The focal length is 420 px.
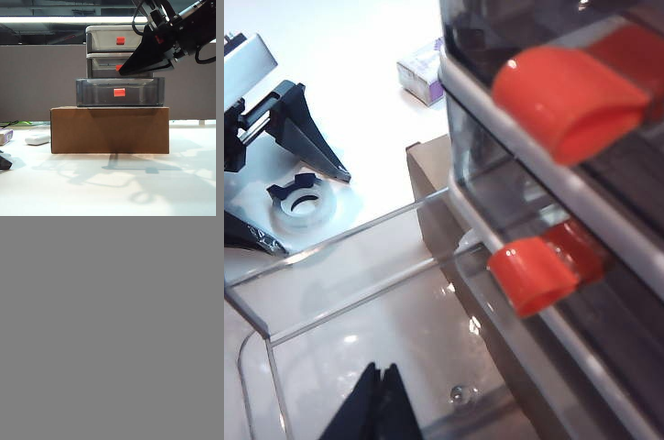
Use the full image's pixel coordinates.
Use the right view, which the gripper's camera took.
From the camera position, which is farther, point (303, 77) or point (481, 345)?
point (303, 77)

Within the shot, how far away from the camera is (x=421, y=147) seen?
0.242 metres

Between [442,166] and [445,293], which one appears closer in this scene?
[442,166]

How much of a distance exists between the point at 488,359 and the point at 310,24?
0.476 m

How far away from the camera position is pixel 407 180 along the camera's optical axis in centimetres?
35.1

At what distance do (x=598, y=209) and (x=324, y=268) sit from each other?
0.835 feet

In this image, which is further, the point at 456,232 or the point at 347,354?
the point at 347,354

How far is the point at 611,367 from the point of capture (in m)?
0.105

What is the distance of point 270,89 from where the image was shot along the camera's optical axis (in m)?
0.449

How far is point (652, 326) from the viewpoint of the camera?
0.302ft

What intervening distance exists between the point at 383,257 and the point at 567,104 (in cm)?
25.7

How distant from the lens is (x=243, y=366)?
0.264 meters

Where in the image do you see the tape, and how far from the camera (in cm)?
(303,207), 34.0 cm

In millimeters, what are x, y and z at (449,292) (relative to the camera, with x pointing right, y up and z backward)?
(3, -49, -284)

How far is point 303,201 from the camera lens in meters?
0.342

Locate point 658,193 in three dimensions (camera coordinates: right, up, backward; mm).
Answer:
(36, 4, -73)

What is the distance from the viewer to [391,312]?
27.8 cm

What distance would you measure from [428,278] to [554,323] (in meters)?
0.182
